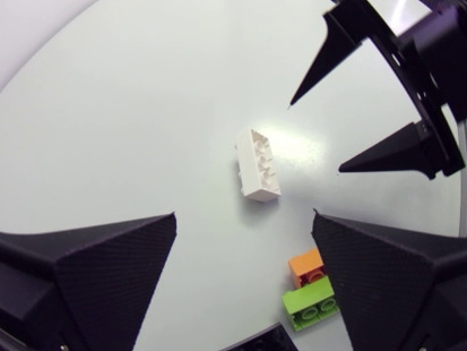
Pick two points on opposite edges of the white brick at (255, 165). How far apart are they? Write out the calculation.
Actual span ≈ 3.1 cm
Opposite edges: (238, 168), (272, 163)
Span in pixels = √((272 - 238)² + (168 - 163)²) = 34 px
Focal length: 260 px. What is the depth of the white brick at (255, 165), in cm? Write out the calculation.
Distance from the camera = focal length × actual span / span in pixels = 260 × 3.1 / 34 = 23.7 cm
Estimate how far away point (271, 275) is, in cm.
20.3
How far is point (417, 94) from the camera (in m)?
0.139
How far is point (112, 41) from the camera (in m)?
0.406
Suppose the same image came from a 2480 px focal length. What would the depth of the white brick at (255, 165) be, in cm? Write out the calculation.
Distance from the camera = focal length × actual span / span in pixels = 2480 × 3.1 / 34 = 226.1 cm
